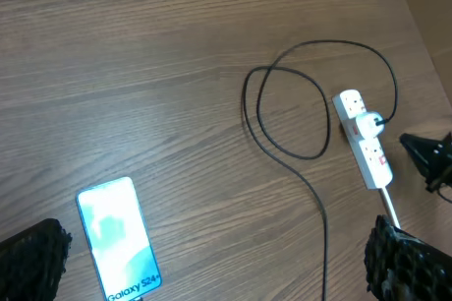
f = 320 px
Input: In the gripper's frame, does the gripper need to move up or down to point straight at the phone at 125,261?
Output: down
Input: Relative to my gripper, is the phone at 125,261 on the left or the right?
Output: left
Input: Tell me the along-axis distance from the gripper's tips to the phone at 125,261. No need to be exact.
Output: 0.24 m
